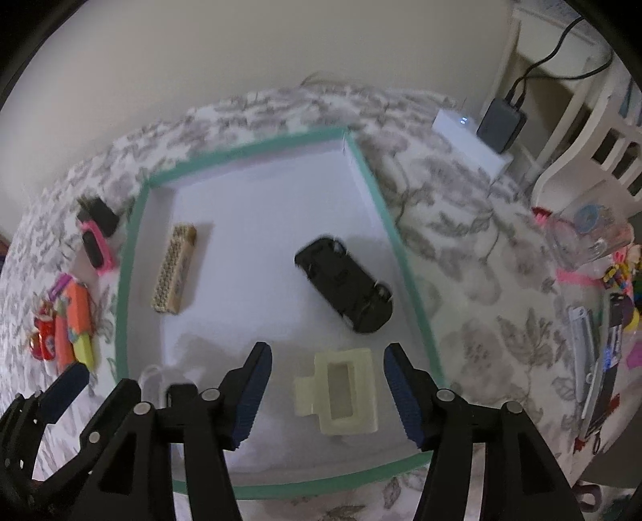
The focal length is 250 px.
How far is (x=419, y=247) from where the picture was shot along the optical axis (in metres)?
0.203

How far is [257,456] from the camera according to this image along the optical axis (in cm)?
14.1

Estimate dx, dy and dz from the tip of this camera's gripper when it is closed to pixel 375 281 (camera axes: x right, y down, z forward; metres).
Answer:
(0.032, -0.037, 0.033)

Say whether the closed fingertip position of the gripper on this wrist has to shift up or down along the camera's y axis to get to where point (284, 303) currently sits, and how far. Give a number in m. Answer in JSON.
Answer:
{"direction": "up", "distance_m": 0.021}

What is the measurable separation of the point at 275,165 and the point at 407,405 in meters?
0.247

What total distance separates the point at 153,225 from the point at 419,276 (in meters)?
0.271

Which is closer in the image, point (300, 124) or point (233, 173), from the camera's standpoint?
point (233, 173)

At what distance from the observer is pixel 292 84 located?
0.341 m

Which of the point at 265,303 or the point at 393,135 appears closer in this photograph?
the point at 265,303

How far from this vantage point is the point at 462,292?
18.7cm

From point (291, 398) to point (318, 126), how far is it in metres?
0.302

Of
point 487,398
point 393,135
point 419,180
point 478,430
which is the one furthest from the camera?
point 393,135

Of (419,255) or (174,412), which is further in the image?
(419,255)

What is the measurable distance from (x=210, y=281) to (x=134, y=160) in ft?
0.989

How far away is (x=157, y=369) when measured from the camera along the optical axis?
142mm

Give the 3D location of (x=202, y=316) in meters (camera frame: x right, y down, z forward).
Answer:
(-0.098, 0.027, 0.180)

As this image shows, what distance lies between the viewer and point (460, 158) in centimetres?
25.4

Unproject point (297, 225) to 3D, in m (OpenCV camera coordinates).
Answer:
(-0.025, -0.050, 0.209)

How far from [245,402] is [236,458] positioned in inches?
4.43

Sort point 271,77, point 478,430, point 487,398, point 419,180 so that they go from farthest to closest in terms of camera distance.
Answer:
point 271,77
point 419,180
point 487,398
point 478,430

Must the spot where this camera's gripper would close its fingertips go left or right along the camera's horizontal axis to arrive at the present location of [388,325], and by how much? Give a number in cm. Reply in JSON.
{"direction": "right", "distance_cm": 4.5}

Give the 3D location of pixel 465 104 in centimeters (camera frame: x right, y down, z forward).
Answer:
(29.5, -37.6, 35.8)

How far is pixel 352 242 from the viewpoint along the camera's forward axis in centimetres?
20.3

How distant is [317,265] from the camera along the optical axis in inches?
6.49

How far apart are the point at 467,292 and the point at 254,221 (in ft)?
0.648

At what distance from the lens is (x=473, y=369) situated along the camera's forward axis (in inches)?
6.42

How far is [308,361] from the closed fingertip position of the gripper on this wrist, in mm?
44
